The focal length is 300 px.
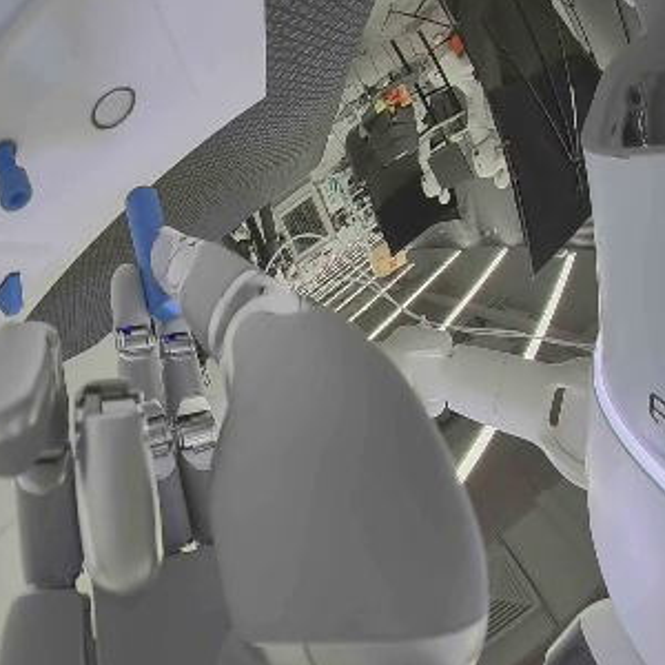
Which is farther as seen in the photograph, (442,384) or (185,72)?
(442,384)

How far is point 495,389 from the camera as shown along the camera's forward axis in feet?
1.316

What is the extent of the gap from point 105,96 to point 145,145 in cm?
5.4

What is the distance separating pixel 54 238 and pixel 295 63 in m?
0.189

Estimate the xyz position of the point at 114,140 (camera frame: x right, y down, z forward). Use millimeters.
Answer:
(-100, -80, 109)

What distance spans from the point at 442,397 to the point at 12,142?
49.6 cm

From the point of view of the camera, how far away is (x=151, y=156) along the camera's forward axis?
0.488 ft

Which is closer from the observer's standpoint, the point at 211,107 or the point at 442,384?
the point at 211,107

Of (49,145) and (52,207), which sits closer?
(49,145)

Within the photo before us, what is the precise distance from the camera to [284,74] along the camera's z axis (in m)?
0.189

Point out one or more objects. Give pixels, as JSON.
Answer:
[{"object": "peg", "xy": [142, 238]}]

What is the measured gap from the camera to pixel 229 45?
12.0 cm

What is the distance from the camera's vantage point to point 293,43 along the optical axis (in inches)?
6.37

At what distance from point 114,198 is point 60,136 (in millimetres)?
81

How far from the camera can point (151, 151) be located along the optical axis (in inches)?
5.75

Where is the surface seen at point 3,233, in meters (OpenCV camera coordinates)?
(-0.154, -0.045, 0.083)

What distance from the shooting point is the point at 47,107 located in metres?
0.062

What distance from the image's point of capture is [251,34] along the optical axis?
125 millimetres
